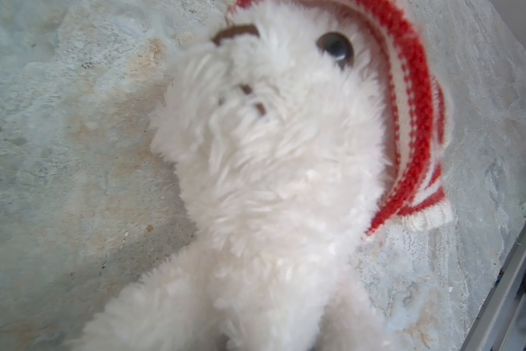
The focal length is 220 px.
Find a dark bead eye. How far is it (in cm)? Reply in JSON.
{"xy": [334, 44], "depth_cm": 7.5}
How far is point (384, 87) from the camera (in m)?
0.082
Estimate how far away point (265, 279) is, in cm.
6.6
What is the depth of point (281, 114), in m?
0.062
